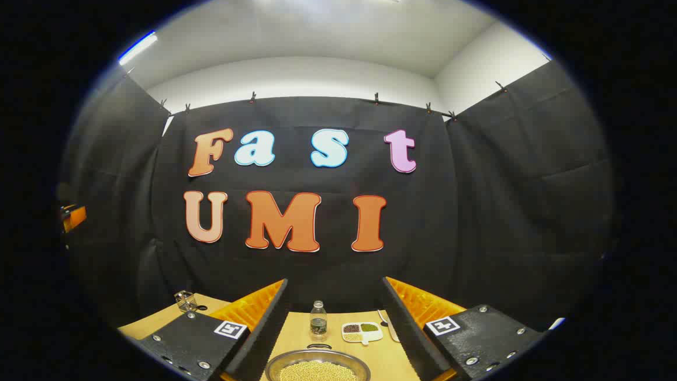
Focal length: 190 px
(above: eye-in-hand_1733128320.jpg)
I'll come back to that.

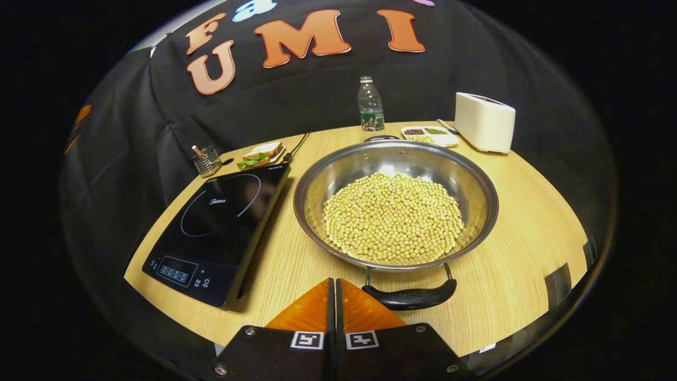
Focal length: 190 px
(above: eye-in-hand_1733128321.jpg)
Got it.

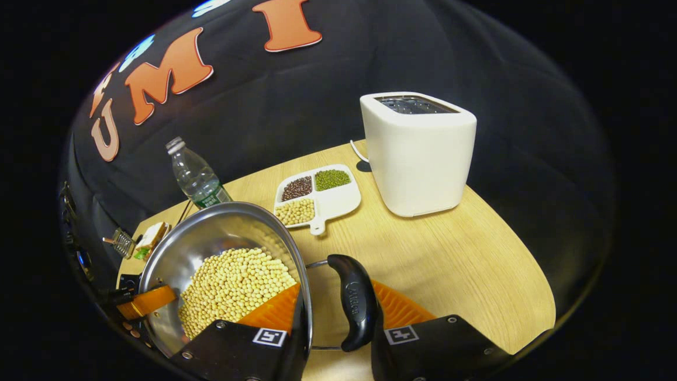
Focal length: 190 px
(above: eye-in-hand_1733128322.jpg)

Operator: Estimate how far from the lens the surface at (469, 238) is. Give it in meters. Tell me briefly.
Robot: Maybe 0.186m.
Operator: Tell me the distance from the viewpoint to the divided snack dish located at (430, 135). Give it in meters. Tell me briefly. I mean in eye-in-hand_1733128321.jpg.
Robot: Maybe 0.454m.
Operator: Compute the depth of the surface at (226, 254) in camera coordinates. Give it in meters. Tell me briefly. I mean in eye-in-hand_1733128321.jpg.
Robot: I'd say 0.173m.
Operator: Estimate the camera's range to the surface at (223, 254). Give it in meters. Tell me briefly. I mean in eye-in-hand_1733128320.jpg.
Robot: 0.714m or so.
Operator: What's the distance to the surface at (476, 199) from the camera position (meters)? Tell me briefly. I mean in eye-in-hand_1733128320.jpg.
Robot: Roughly 0.762m.
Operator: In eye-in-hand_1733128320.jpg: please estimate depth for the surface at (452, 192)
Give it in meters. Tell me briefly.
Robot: It's roughly 0.897m from the lens.
